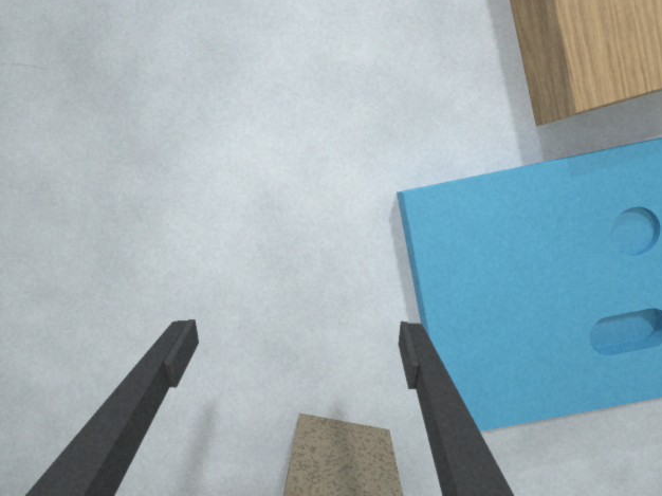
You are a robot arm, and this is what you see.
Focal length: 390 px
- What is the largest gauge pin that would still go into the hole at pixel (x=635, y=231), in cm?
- 2.4 centimetres
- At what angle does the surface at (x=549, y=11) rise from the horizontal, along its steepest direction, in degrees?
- 90°
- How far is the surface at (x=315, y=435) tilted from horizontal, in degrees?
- 90°
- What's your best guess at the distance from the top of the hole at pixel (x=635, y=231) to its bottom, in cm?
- 0.4 centimetres
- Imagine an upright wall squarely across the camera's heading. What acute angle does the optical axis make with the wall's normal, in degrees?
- 82°
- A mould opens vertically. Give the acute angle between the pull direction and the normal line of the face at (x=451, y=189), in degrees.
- 0°
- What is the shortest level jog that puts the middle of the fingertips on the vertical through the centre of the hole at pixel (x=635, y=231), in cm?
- 16.1 centimetres
